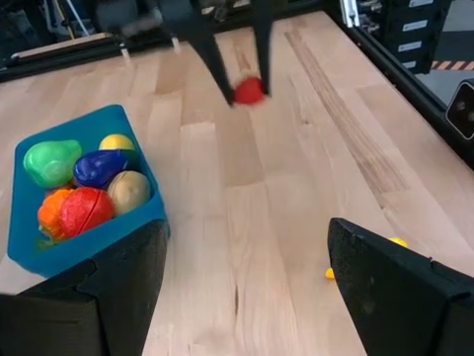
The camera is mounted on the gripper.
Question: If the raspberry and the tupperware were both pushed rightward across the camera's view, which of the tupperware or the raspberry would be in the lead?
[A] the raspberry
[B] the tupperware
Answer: [A]

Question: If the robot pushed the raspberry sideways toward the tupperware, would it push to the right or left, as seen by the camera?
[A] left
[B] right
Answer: [A]

